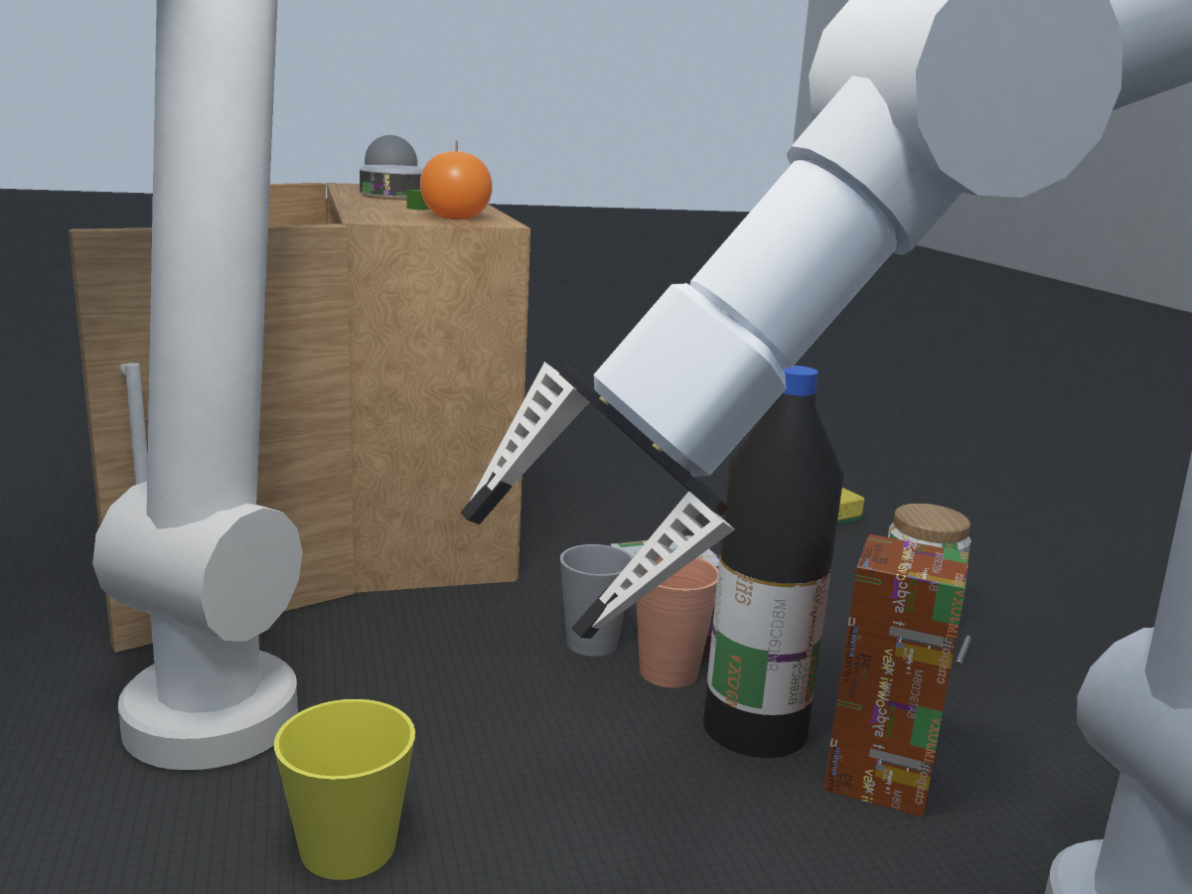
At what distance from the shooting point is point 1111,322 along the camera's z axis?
2.894m

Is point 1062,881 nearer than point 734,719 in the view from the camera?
Yes

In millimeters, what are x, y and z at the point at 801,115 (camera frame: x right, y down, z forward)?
(1101, -1778, 5512)

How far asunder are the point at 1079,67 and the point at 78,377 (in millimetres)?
1740

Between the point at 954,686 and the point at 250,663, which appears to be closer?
the point at 250,663

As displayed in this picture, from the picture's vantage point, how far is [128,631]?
92.4 centimetres

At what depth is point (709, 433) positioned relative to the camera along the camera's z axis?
441 millimetres

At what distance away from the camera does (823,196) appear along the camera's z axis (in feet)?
1.428

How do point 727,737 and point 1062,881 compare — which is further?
point 727,737

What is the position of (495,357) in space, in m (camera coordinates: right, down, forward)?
(-0.101, -0.090, 1.026)

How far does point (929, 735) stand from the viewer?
74.8cm

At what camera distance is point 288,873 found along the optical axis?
67.7cm

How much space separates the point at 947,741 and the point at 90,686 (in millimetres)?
726

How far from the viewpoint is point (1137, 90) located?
0.451 m

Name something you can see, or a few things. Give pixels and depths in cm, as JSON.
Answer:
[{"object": "box", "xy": [895, 671], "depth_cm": 74.4}]

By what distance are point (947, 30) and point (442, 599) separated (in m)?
0.792

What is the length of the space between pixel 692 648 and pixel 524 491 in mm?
510

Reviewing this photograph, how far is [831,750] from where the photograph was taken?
2.559 ft
